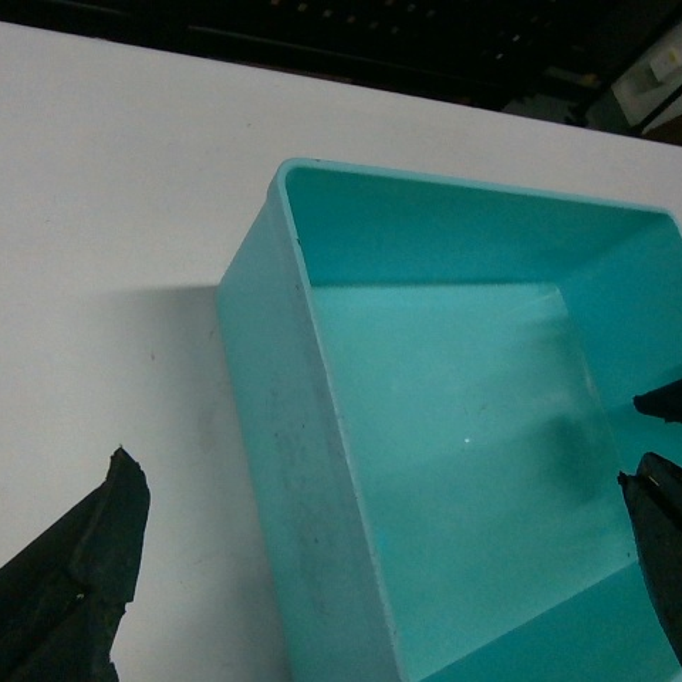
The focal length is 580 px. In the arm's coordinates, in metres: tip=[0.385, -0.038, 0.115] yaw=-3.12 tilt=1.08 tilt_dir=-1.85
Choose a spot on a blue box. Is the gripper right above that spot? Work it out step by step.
Blue box: at (444, 341)
Spot straight below the gripper: (163, 582)
Error right in the picture: about 0.162 m
Error up in the picture: about 0.151 m
Picture right, in the arm's axes = (cos(yaw), sin(yaw)) = (cos(-3.12), sin(-3.12)) = (-1.000, -0.022)
Picture up, in the arm's axes = (-sin(yaw), cos(yaw)) = (0.022, -1.000)
Move = error right * picture right + error up * picture up = 0.162 * (-1.000, -0.022) + 0.151 * (0.022, -1.000) = (-0.159, -0.155) m
New position = tip + move = (0.385, -0.038) + (-0.159, -0.155) = (0.226, -0.193) m
Length of the move = sqrt((-0.159)^2 + (-0.155)^2) = 0.222 m
Lined up (within 0.02 m)? 0.222 >= 0.02, so no
